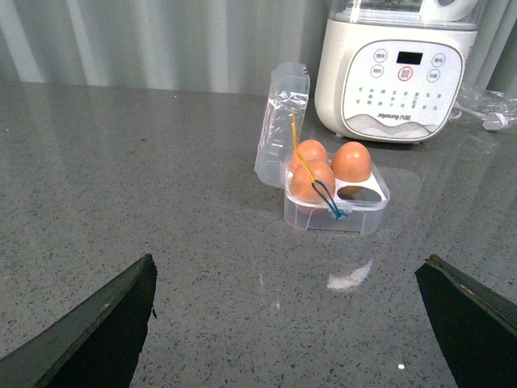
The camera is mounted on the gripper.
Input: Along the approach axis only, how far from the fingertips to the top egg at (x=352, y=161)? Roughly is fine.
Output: Around 0.23 metres
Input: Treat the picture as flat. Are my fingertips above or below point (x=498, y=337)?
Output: Above
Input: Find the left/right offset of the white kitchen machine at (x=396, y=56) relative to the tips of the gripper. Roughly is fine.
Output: Right 0.17 metres
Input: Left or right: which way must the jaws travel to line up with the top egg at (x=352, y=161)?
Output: Right
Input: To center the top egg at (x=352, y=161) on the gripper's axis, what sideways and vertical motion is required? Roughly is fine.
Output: Right 0.09 metres; down 0.06 metres
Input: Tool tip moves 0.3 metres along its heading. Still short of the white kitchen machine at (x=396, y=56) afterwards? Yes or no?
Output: Yes
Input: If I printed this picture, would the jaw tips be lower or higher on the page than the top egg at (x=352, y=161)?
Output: Lower
